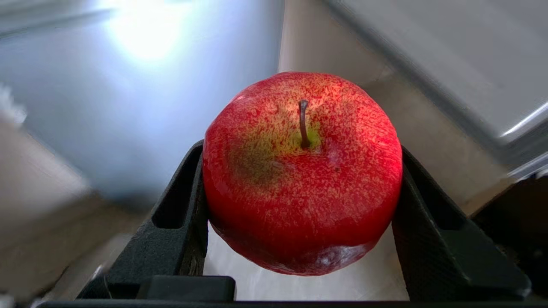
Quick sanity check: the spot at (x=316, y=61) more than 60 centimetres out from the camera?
Yes.

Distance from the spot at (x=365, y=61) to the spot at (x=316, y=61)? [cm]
Roughly 27.3 centimetres.

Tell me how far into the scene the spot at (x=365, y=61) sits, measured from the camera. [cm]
Roughly 113.1 centimetres.

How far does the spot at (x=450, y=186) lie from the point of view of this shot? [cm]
Roughly 118.6 centimetres.

